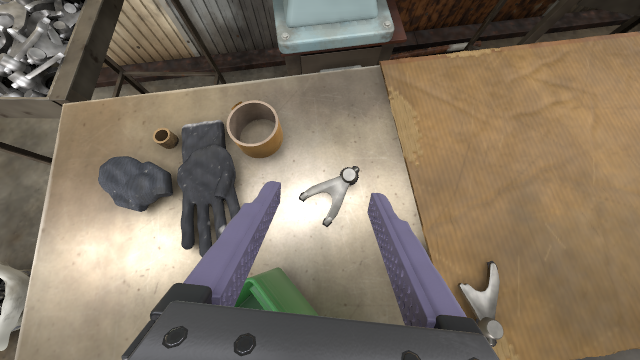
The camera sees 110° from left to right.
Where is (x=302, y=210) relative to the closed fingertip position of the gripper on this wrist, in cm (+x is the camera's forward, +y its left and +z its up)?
(13.9, 2.8, -2.9)

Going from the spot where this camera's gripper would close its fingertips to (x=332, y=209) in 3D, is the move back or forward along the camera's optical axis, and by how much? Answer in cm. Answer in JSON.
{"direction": "forward", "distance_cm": 13.0}

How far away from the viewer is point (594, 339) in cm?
25.9

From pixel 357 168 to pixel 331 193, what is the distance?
0.049m

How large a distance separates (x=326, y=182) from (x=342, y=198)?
3.1 cm

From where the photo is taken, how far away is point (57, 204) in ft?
1.014

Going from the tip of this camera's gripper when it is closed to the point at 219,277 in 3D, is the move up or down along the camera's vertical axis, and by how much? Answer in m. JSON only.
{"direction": "down", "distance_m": 0.021}

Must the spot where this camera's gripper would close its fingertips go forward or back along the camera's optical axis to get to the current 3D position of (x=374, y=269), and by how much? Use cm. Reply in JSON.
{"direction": "forward", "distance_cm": 11.9}

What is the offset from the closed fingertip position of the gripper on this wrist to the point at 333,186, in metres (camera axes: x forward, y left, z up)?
(0.135, -0.014, 0.004)

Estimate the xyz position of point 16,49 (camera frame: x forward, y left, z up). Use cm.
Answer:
(35.9, 48.4, 20.8)

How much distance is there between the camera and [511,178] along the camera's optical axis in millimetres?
312

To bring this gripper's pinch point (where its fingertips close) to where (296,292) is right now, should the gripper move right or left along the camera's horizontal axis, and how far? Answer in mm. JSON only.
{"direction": "left", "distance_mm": 31}

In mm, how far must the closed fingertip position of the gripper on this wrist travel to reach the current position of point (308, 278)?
161

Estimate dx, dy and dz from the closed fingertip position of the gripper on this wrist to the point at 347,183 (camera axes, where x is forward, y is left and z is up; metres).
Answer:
(0.134, -0.033, 0.008)

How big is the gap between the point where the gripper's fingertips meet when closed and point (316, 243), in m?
0.146

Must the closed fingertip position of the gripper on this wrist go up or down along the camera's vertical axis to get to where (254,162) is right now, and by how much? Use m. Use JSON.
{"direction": "up", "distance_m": 0.038}

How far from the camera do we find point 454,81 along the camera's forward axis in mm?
356

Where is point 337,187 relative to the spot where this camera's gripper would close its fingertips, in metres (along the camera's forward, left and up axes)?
(0.134, -0.020, 0.003)

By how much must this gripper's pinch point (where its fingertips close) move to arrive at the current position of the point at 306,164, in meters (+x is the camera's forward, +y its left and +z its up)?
(0.157, 0.023, 0.035)
